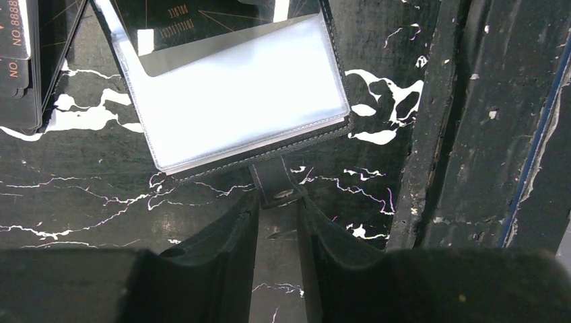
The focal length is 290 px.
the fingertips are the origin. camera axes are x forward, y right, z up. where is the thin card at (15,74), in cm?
[-3.4, -10.4, 5.4]

